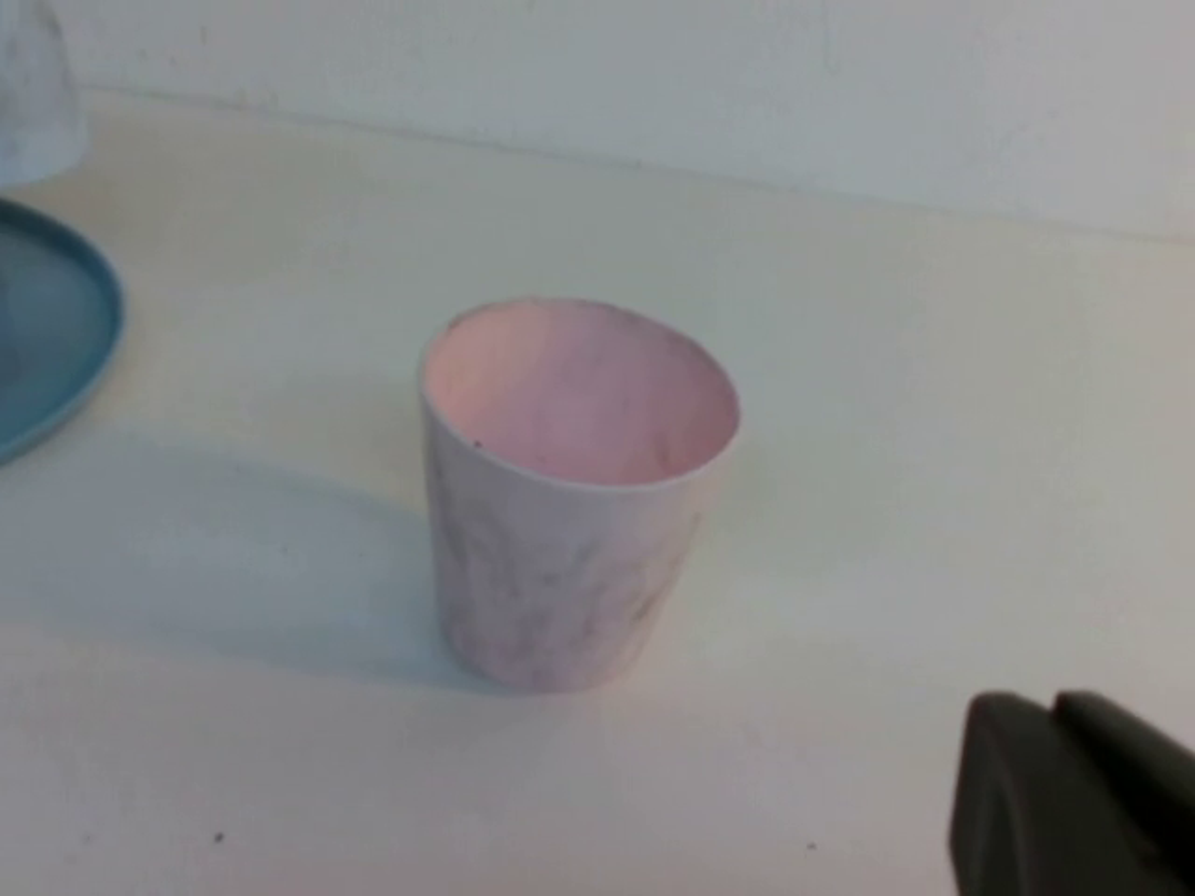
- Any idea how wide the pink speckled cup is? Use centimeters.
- 6.8 centimeters
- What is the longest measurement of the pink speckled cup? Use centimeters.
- Approximately 10.5 centimeters.
